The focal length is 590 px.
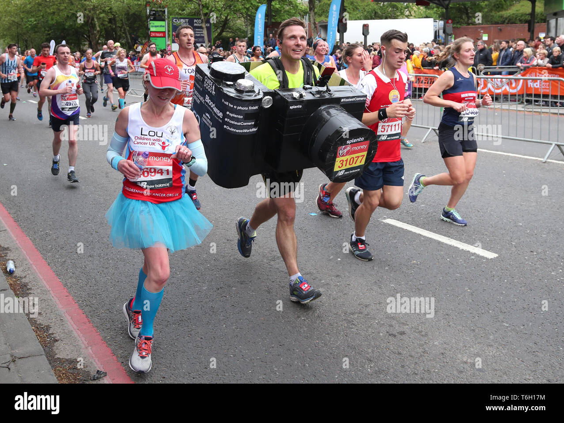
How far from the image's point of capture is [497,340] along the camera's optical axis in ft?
13.2

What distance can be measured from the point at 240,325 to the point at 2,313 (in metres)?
1.71

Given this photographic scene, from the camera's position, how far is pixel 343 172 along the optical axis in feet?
12.6

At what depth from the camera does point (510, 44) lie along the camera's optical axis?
20.7 meters

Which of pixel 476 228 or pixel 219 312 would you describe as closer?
pixel 219 312

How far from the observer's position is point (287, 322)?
433cm

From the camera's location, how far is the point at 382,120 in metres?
5.19

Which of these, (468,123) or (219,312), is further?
(468,123)

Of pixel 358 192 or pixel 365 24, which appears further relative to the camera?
pixel 365 24

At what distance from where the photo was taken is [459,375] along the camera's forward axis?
3597mm

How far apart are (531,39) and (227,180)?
1116 inches

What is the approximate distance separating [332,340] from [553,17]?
34519 mm

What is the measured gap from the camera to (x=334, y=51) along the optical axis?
25.4 m

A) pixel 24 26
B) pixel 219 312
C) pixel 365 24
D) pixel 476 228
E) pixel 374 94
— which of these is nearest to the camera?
pixel 219 312

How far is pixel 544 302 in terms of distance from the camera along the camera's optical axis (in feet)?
15.0

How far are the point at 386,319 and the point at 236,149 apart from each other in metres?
1.69

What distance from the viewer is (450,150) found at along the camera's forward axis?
6.37 metres

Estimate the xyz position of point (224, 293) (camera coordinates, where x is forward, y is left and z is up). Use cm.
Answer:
(483, 47, -67)

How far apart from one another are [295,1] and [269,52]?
29319 mm

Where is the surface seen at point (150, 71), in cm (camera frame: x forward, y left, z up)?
(351, 78, 83)

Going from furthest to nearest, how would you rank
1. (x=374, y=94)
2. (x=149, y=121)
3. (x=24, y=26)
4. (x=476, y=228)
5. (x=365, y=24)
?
(x=24, y=26)
(x=365, y=24)
(x=476, y=228)
(x=374, y=94)
(x=149, y=121)

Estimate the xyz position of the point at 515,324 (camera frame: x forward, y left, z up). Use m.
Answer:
(4.22, -1.67, -0.81)
